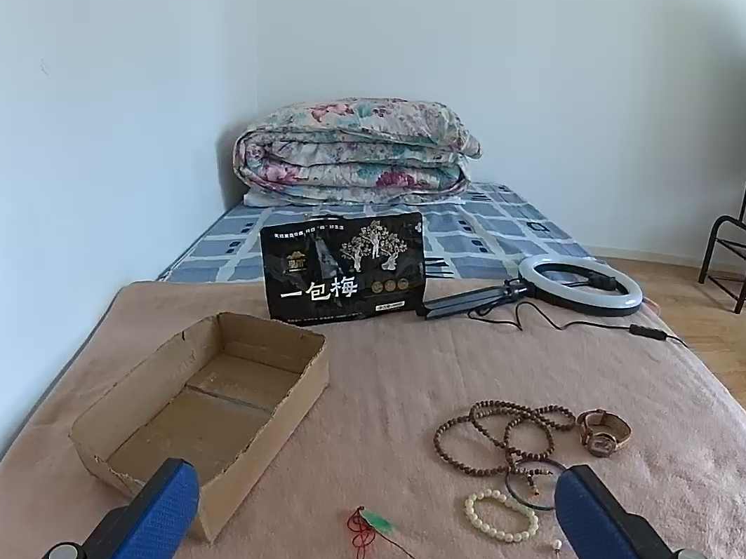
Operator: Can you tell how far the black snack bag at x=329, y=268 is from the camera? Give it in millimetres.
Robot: approximately 605 millimetres
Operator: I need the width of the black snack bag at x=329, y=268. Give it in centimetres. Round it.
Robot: approximately 15 centimetres
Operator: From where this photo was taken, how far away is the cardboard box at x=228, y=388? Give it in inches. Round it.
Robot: approximately 19 inches
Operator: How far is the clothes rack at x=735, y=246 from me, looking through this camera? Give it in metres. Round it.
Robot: approximately 1.49 metres
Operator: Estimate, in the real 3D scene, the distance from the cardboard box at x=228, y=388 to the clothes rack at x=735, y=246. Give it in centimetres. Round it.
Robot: approximately 222 centimetres
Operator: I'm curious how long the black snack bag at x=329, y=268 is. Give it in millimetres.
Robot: approximately 234 millimetres
